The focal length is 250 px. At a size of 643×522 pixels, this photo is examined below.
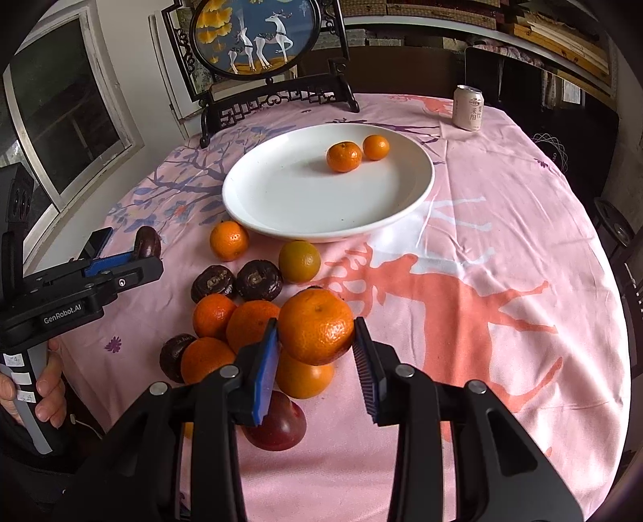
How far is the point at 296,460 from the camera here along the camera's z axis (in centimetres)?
12.2

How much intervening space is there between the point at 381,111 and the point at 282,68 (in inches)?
10.27

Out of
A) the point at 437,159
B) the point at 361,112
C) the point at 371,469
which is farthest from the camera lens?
the point at 361,112

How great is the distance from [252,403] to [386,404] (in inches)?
1.62

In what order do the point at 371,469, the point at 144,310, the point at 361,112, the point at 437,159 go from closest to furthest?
the point at 371,469 → the point at 144,310 → the point at 437,159 → the point at 361,112

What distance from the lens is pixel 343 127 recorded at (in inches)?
13.85

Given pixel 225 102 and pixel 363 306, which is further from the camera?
pixel 225 102

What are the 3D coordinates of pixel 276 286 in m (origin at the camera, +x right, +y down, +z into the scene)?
(-0.034, 0.020, 0.201)

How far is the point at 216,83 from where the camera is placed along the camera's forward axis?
3.799 feet

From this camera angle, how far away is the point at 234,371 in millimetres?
74

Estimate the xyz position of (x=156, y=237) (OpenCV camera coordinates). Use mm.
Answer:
(-127, -19, 165)

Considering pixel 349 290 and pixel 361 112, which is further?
pixel 361 112

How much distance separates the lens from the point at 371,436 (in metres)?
0.13

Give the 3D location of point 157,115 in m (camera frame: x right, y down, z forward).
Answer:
(-0.948, -0.868, 1.039)

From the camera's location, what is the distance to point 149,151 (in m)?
1.07

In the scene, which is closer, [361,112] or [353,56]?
[361,112]

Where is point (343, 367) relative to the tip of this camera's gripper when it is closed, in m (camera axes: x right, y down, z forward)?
(0.017, 0.038, 0.035)

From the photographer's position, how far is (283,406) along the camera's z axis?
0.13 meters

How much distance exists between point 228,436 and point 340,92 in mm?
672

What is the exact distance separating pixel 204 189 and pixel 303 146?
0.17 m

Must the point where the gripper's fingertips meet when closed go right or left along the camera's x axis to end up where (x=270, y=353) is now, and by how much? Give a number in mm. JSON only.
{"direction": "left", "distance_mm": 20}

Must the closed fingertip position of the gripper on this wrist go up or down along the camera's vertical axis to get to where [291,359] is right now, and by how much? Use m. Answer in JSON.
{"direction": "down", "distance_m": 0.022}

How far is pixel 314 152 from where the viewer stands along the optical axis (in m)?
0.35

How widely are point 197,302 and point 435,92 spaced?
1254 mm

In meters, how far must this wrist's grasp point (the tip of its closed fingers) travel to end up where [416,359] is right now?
0.08

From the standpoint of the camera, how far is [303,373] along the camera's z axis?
138mm

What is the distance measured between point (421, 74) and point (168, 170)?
3.661 feet
